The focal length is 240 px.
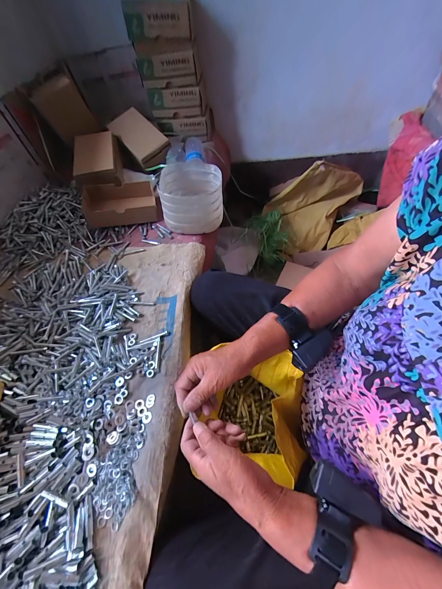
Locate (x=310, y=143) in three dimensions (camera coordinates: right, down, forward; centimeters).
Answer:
(39.9, -67.5, 108.6)

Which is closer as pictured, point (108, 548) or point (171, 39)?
point (108, 548)

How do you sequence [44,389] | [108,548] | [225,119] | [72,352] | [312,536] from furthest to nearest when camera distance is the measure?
1. [225,119]
2. [72,352]
3. [44,389]
4. [108,548]
5. [312,536]

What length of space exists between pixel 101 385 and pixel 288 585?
0.359m

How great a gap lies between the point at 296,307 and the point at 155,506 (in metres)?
0.337

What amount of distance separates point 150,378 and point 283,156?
1.153 meters

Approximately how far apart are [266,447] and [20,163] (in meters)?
1.076

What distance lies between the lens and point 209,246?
0.668 meters

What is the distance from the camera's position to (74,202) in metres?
0.762

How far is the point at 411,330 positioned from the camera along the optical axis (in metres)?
0.228

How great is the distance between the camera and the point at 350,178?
105.5cm

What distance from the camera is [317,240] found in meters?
1.113

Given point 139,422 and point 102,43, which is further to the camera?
point 102,43

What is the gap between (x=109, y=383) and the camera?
1.384 ft

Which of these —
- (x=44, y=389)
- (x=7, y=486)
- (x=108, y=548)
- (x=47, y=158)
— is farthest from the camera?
(x=47, y=158)

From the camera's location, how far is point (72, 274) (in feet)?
2.049

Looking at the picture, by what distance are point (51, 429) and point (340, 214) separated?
4.256ft

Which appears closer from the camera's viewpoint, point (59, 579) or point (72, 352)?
point (59, 579)

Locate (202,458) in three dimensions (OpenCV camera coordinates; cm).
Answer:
(-2.3, 20.5, 30.5)

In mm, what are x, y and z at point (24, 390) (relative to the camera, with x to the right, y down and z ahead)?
(-347, 168, 429)

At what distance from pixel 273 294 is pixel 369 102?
98.7cm

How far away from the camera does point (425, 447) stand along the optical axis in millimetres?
210

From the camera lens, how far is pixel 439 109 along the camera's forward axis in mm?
817
